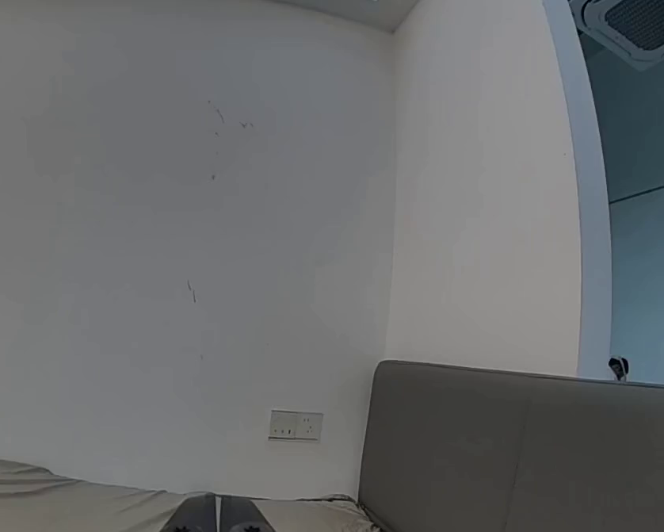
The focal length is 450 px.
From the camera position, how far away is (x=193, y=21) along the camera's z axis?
1519 mm

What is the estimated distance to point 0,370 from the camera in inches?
43.65

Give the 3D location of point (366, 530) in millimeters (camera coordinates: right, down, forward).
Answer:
(133, 755, 1162)

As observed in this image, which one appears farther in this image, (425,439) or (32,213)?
(32,213)

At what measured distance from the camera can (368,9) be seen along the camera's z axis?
1.693 m

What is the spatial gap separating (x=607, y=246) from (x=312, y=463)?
3.614ft

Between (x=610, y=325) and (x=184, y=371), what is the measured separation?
1.173 metres

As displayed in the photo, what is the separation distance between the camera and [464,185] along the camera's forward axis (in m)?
1.260

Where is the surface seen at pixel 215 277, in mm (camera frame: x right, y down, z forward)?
(-368, 36, 1400)

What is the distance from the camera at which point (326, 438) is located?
56.85 inches

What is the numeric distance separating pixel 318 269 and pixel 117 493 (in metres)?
0.966

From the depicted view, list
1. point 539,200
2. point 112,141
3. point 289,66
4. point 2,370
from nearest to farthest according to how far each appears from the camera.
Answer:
point 539,200, point 2,370, point 112,141, point 289,66

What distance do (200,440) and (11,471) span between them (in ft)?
2.011

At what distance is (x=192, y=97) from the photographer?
57.82 inches

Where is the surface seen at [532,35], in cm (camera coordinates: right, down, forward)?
(53.5, -57.9, 100.4)

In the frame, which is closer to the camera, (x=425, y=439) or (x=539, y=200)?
(x=539, y=200)

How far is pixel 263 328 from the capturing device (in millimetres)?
1427

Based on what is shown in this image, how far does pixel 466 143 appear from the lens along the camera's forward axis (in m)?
1.272

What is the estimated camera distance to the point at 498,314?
3.438 ft

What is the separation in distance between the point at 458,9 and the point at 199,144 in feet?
3.274

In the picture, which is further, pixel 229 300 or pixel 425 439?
pixel 229 300

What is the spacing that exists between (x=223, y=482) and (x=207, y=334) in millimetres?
492

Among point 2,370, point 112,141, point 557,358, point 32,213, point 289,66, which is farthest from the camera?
point 289,66
